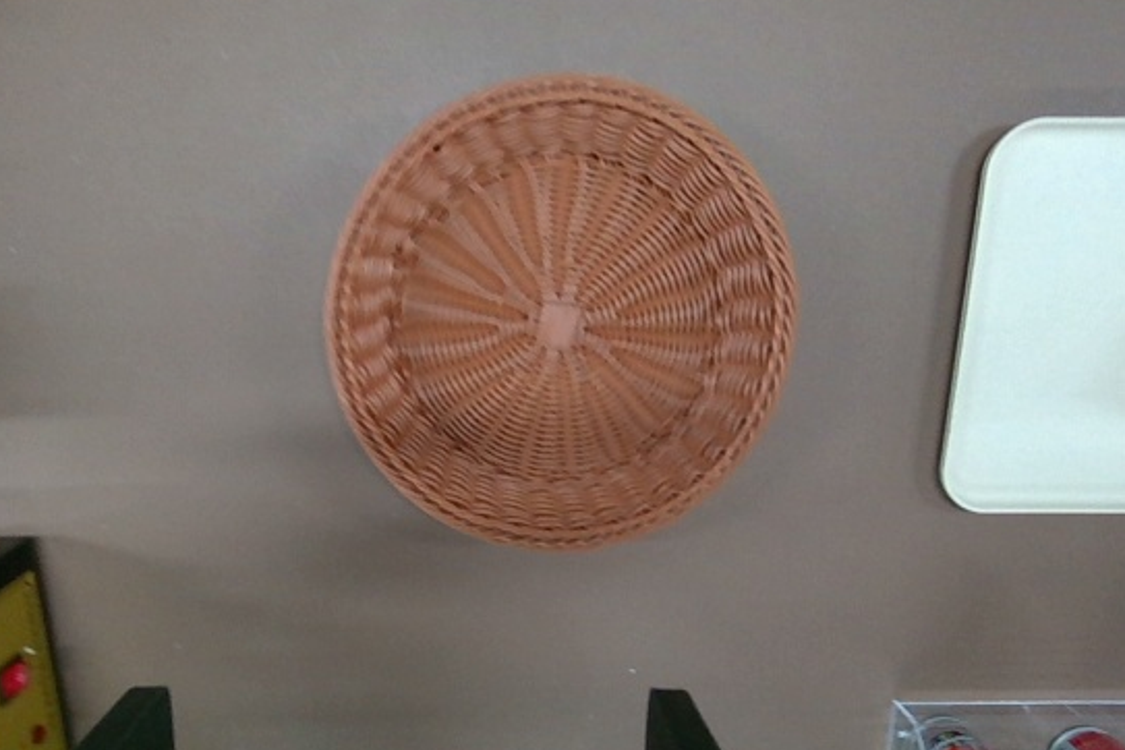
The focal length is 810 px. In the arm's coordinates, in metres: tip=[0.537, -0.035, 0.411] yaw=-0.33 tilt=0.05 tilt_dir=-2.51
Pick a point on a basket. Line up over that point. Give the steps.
Basket: pixel (558, 307)
Where the gripper would land: (470, 402)
Offset right in the image ~ 0.059 m
Offset up in the image ~ 0.063 m
Image right, in the arm's axes = (cos(yaw), sin(yaw)) = (cos(-0.33), sin(-0.33)) = (0.946, -0.324)
Image up, in the arm's axes = (-sin(yaw), cos(yaw)) = (0.324, 0.946)
Move = offset right * image right + offset up * image up = 0.059 * (0.946, -0.324) + 0.063 * (0.324, 0.946) = (0.076, 0.040) m
Goal = tip + move = (0.537, -0.035) + (0.076, 0.040) = (0.613, 0.005) m
Distance to move = sqrt(0.076**2 + 0.040**2) = 0.086 m
Lined up before the move (within 0.02 m)? 0.086 >= 0.02, so no
